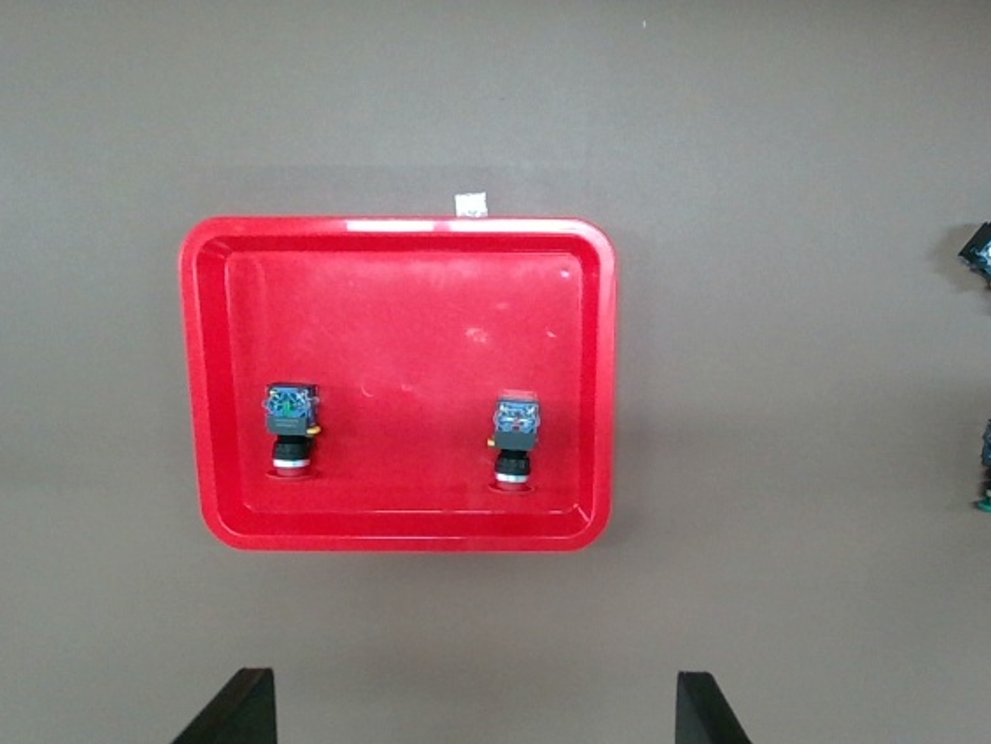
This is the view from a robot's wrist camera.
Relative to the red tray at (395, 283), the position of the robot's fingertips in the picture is lower.
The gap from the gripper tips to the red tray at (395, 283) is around 42.5 centimeters.
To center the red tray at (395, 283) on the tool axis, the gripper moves 9.0 centimeters to the left and 14.4 centimeters up.
